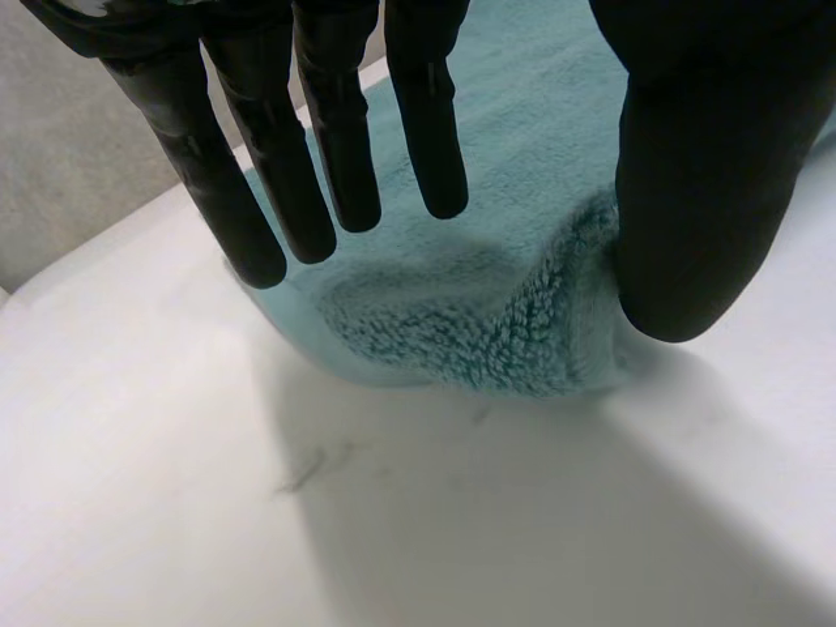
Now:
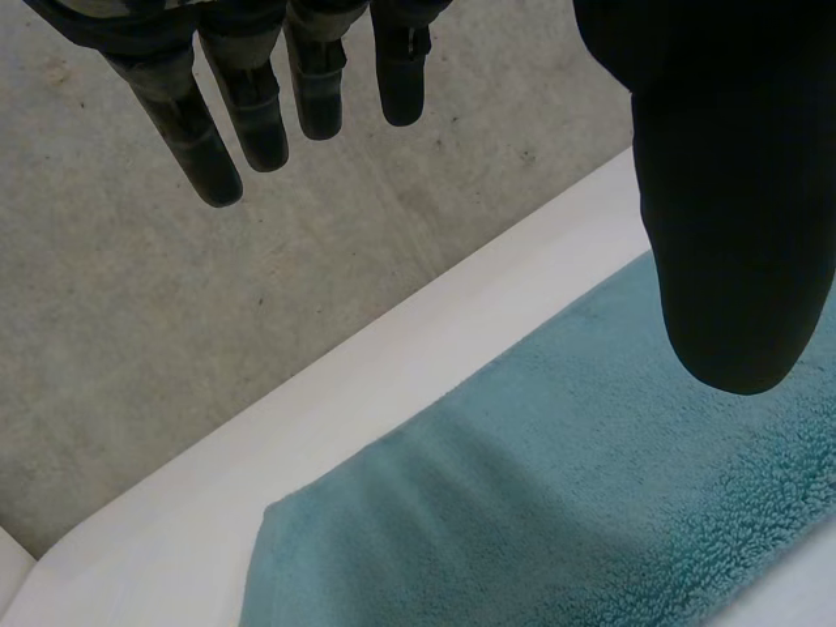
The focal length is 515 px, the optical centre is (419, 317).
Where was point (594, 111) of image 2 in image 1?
out of view
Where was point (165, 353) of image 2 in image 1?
[115, 96]
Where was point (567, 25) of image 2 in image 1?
out of view
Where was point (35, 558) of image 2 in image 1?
[9, 293]
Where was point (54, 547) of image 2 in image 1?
[25, 284]
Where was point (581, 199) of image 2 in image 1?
out of view
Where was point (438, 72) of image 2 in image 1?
out of view
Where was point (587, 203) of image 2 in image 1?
out of view
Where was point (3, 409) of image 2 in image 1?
out of view
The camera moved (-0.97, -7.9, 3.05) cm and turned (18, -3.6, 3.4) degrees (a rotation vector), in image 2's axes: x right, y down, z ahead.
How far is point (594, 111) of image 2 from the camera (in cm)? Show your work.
In image 1: out of view, so can't triangulate
Depth: about 77.2 cm
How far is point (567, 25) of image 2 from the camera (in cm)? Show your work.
In image 1: out of view, so can't triangulate
Depth: about 73.9 cm
